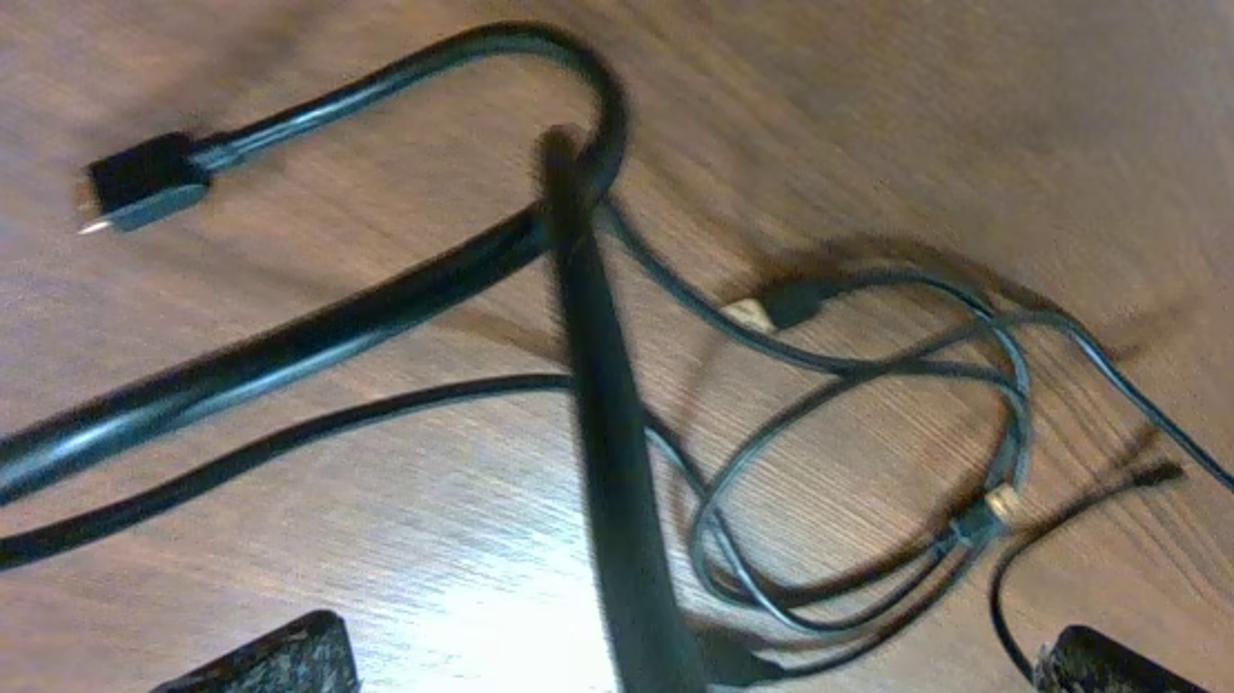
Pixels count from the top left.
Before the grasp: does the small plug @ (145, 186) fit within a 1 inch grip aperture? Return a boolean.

true

